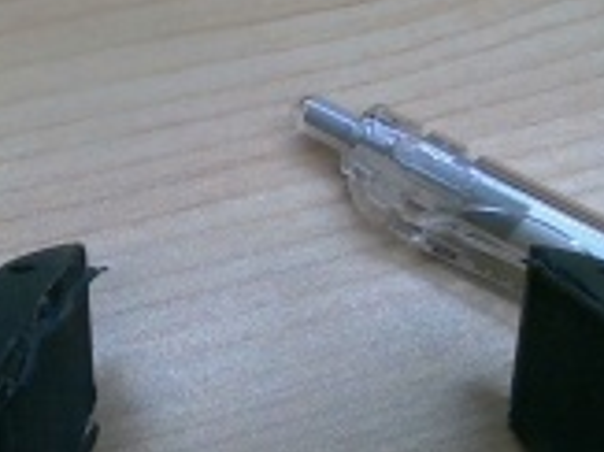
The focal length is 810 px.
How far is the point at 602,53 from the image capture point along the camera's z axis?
0.15 metres

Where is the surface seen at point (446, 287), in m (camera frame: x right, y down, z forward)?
(0.021, 0.009, 0.120)

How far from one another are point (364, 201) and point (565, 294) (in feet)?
0.15

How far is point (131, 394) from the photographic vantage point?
107mm

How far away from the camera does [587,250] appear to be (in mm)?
102

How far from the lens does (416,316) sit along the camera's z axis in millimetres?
117

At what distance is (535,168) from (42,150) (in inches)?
3.12

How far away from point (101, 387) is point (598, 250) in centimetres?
6.6

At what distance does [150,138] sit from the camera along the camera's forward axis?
0.13 m

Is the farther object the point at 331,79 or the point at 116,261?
the point at 331,79

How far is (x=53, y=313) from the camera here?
0.08m

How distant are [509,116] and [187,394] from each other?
72 millimetres

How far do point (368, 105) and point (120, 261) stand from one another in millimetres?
50

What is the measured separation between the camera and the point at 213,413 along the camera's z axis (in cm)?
10.7

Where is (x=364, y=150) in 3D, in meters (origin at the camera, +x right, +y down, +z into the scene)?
(0.009, -0.011, 0.124)

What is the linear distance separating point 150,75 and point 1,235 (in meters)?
0.04

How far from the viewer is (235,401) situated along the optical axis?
0.11 metres

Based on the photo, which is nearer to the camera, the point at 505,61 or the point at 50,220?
the point at 50,220

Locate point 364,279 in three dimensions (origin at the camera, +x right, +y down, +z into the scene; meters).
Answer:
(0.009, 0.008, 0.120)

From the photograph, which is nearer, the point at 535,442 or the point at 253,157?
the point at 535,442

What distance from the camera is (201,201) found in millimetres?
125
